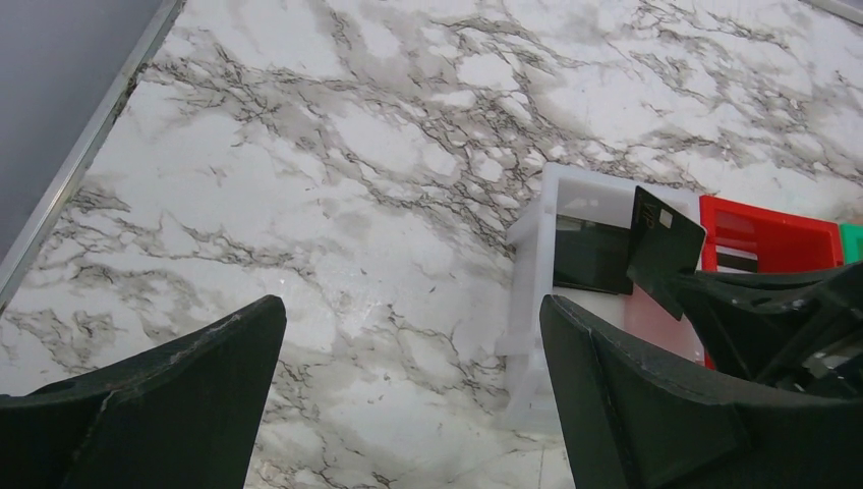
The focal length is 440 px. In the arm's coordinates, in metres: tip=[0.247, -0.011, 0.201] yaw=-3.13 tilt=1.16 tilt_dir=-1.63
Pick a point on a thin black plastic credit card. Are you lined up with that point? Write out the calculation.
Thin black plastic credit card: at (663, 245)
Where the gripper would land if lowered vertically: (382, 344)
Gap right in the image ≈ 0.167 m
Gap up in the image ≈ 0.054 m
Image right, in the arm's axes = (cos(yaw), sin(yaw)) = (cos(-3.13), sin(-3.13)) = (-1.000, -0.012)
Image up, in the arm's axes = (-sin(yaw), cos(yaw)) = (0.012, -1.000)
Move = gap right · image right + gap up · image up = 0.167 · (-1.000, -0.012) + 0.054 · (0.012, -1.000) = (-0.166, -0.056) m
Target = tip + move = (0.247, -0.011) + (-0.166, -0.056) = (0.081, -0.067) m
Length of the move = √((-0.166)² + (-0.056)²) = 0.175 m
Lined up (within 0.02 m)? 0.175 ≥ 0.02, so no
